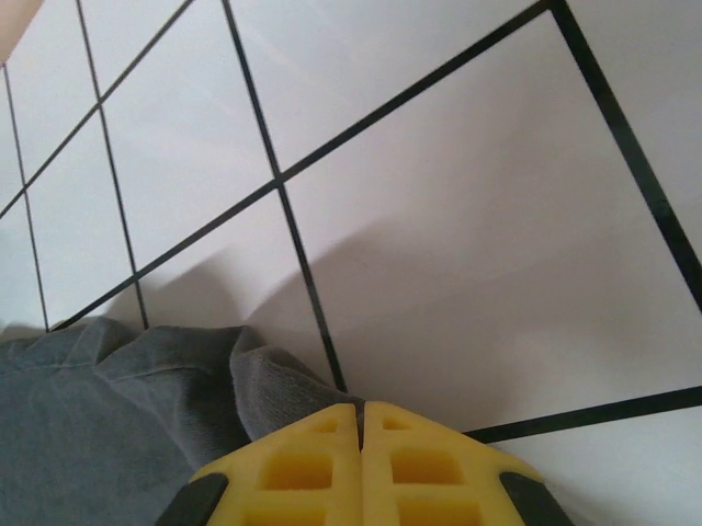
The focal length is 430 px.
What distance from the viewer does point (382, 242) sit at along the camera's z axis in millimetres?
135

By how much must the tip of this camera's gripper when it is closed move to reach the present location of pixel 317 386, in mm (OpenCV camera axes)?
(-12, 2, 40)

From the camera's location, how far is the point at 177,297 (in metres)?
0.19

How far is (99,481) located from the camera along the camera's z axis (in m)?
0.22

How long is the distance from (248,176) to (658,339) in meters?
0.14

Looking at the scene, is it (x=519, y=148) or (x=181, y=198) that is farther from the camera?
(x=181, y=198)

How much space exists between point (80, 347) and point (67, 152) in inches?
4.47

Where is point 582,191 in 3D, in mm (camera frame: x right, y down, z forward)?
(57, -19, 105)

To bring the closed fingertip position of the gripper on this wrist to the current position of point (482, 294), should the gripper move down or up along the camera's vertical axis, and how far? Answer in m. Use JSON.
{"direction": "up", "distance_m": 0.027}

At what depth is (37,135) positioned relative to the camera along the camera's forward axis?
270 millimetres

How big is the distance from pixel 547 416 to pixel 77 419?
0.24 metres

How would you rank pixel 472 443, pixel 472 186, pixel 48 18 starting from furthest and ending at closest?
pixel 48 18
pixel 472 186
pixel 472 443

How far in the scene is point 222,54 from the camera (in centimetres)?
17.7

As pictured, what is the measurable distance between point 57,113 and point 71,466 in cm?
20.4

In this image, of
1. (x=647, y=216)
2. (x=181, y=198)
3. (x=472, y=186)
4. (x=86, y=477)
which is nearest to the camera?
(x=647, y=216)

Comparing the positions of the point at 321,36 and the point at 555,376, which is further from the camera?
the point at 321,36

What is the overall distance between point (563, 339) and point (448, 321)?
30 mm

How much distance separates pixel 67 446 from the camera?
0.787 ft

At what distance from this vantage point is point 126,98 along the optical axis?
215mm

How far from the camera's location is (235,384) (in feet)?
0.48

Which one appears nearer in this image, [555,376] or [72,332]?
[555,376]

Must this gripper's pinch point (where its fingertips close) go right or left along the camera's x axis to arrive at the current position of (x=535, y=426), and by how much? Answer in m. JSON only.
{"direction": "right", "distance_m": 0.045}

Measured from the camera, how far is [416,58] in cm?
13.0

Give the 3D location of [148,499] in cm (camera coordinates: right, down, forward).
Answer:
(-9.3, 10.7, 19.8)

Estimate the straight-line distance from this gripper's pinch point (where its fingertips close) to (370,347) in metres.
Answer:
0.04

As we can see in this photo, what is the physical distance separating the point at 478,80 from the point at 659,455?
10.2 cm

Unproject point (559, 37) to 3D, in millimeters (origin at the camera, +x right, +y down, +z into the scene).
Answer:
(53, -58, 108)
